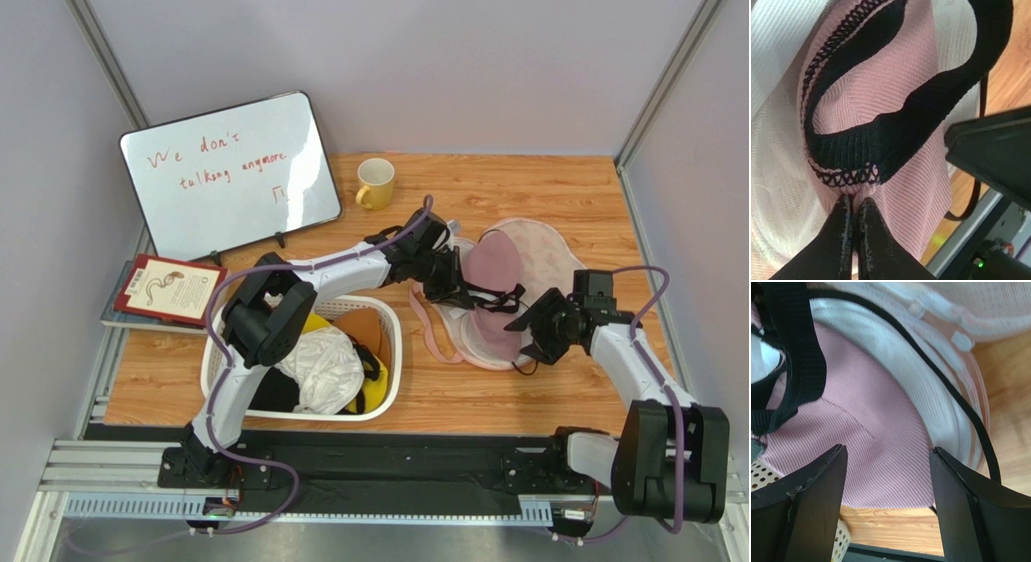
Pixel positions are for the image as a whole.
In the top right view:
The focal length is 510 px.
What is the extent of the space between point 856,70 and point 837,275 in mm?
90

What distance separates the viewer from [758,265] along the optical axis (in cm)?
21.7

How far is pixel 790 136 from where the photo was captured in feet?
0.593

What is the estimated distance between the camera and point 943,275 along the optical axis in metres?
0.419

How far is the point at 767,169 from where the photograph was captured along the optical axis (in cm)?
18.4

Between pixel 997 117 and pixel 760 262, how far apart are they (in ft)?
0.388

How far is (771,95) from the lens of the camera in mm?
168

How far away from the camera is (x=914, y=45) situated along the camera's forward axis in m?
0.187

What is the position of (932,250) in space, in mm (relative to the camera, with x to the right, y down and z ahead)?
(31, 85, 392)

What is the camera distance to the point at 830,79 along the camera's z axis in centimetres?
15.4

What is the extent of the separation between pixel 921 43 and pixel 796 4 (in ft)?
0.178

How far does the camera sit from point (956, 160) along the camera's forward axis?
203 millimetres

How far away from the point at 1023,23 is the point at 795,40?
0.234 meters

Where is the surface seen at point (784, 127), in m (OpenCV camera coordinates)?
(-0.038, -0.004, 0.178)

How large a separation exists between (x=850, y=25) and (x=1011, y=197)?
0.319 feet

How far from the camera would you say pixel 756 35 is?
150 mm

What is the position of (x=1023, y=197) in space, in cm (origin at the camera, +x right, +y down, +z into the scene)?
(5.1, 2.2, 20.0)
